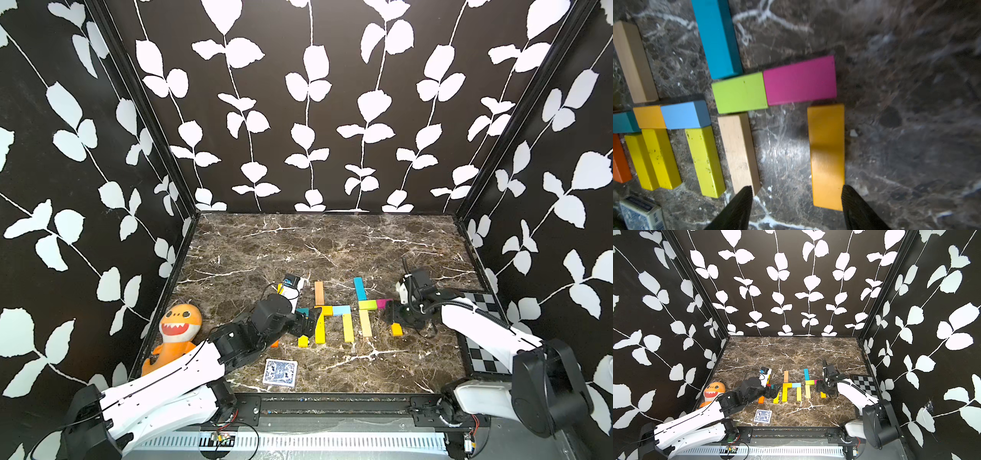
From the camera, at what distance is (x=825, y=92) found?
3.98 inches

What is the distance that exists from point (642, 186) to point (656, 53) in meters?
0.21

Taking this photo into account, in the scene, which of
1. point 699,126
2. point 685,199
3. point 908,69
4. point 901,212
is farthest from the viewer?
point 685,199

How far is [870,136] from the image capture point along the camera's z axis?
0.369 ft

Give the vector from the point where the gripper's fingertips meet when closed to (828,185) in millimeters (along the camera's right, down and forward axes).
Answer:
(29, 6, 21)

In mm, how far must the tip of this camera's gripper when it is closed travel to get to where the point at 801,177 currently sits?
48

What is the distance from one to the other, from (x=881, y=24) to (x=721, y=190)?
23.9cm

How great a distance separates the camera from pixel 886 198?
12.0 centimetres

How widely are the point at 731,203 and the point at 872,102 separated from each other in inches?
4.73

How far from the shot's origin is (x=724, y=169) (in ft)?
0.57

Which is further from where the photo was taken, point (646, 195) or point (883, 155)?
point (646, 195)

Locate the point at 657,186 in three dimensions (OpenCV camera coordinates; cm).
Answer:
(-23.4, 10.8, 21.8)

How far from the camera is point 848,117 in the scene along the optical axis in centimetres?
11.5

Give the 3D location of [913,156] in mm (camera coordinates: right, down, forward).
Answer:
(98, 29, 106)

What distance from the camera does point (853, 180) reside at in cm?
12.6

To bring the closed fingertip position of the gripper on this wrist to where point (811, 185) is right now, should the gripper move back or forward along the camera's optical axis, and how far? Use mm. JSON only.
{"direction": "forward", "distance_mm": 45}

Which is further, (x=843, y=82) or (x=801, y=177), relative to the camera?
(x=801, y=177)

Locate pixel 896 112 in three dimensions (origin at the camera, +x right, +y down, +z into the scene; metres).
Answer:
(0.081, -0.004, 0.103)

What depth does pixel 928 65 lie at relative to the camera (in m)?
0.09

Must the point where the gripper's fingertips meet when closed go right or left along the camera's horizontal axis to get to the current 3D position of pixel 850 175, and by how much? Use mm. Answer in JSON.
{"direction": "right", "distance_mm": 53}

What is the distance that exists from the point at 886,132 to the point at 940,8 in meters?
0.08

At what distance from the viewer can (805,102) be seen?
123 millimetres

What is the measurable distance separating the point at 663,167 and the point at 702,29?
19.2 centimetres

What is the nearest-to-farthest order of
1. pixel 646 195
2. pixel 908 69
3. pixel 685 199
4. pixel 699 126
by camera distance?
pixel 908 69 < pixel 699 126 < pixel 685 199 < pixel 646 195

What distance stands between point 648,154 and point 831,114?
0.952 ft

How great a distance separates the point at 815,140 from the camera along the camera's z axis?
0.11 meters
